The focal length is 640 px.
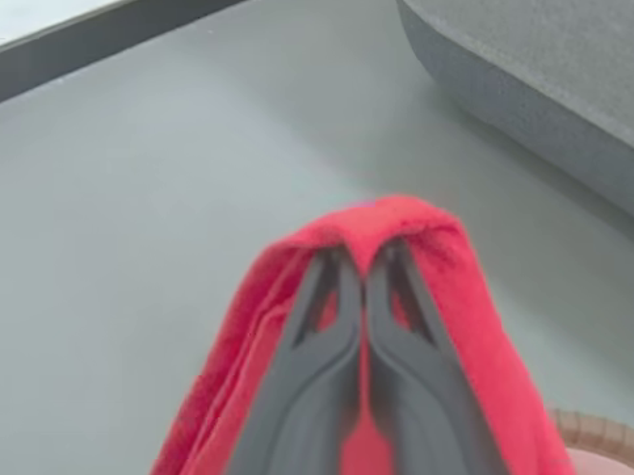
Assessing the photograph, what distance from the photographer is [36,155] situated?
56.4cm

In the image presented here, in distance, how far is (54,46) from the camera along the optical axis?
57.9 cm

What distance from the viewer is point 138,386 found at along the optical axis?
0.43 m

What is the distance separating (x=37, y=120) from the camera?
1.947 ft

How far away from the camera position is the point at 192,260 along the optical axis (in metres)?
0.49

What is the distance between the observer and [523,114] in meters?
0.40

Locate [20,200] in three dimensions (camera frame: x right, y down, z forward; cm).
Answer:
(-23.4, -3.1, 52.9)

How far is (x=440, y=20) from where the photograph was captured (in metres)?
0.42

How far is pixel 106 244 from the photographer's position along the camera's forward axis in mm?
502

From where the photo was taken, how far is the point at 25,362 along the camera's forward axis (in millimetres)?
435

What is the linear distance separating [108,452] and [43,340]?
0.10 metres

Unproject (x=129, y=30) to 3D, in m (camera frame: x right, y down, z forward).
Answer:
(-0.177, -0.198, 0.615)

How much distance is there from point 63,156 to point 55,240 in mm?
95

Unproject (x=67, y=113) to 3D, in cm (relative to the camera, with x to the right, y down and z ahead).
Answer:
(-22.6, -11.5, 60.1)

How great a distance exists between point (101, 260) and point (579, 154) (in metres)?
0.35
